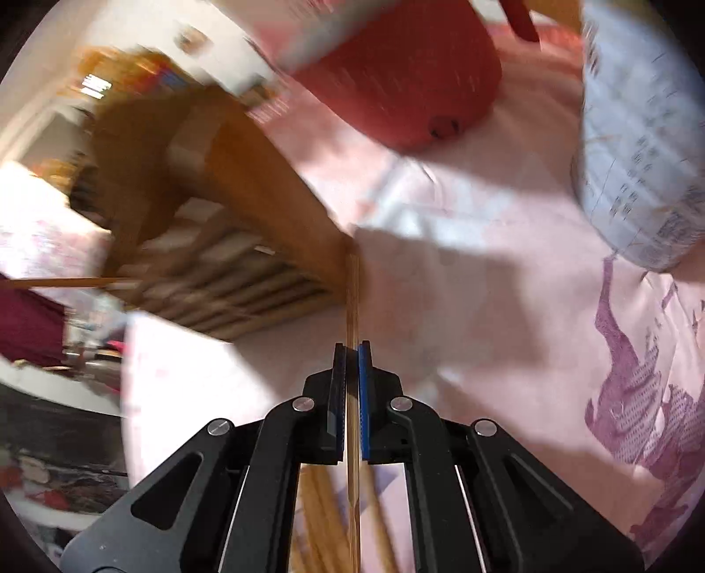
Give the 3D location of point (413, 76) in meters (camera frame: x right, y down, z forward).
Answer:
(0.039, -0.132, 0.135)

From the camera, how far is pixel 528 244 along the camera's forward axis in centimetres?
13.1

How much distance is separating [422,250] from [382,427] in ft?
0.384

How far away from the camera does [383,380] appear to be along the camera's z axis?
87mm

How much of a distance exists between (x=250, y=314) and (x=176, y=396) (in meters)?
0.164

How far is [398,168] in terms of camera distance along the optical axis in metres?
0.193

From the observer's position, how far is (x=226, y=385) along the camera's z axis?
0.638ft

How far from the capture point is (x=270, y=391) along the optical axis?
17.4 cm

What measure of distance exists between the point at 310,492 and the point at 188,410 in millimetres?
153

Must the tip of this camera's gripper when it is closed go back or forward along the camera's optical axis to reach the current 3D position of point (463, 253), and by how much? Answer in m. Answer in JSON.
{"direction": "forward", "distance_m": 0.019}

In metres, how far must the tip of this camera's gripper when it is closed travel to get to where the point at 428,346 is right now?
0.040

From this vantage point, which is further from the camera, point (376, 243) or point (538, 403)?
point (376, 243)

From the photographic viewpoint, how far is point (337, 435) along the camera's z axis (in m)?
0.068

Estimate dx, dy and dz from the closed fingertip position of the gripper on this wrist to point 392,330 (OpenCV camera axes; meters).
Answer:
(0.021, -0.009, 0.023)

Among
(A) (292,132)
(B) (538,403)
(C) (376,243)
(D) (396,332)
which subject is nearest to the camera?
(B) (538,403)

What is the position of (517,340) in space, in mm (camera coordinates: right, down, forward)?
(83, 30, 118)

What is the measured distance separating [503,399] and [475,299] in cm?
5.5

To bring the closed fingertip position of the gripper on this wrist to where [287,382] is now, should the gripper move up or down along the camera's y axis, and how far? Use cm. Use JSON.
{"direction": "down", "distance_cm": 3.1}

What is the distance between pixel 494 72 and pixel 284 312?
9.21 inches

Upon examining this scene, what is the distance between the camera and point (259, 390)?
7.00 inches

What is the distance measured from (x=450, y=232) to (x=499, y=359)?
80 millimetres

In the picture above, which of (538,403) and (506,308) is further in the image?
(506,308)

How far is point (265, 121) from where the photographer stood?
31.8 centimetres

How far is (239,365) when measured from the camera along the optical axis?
195 mm

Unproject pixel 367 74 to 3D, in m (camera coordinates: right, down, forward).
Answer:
(0.009, -0.133, 0.136)

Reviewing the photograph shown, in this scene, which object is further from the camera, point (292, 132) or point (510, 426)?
point (292, 132)

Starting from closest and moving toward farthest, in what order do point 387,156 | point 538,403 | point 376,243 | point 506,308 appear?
point 538,403, point 506,308, point 376,243, point 387,156
